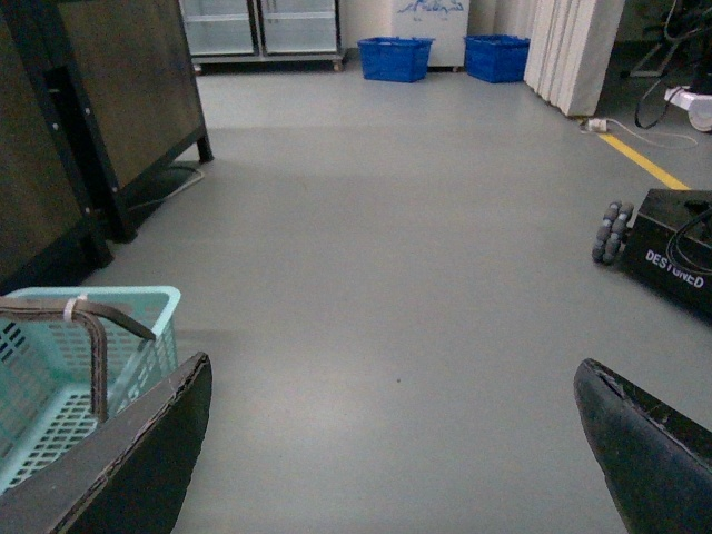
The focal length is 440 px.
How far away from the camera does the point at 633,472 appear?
0.265 feet

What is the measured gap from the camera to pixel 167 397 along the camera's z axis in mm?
80

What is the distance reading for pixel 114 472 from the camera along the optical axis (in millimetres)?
65

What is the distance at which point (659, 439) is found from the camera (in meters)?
0.07

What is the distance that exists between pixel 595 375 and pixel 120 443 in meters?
0.09

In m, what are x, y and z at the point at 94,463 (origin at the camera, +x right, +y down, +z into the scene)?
(-0.039, 0.029, 0.065)

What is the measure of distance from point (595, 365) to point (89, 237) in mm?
1233

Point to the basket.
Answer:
[145,303]

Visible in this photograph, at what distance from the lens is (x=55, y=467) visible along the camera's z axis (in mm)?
65

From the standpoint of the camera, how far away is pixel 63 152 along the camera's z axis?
1.01m

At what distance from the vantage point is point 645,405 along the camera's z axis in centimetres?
8.0

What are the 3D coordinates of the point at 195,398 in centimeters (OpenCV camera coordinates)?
(-3.2, 2.5, 8.9)

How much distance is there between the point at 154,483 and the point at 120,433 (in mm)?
12

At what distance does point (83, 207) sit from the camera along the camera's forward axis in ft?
3.52
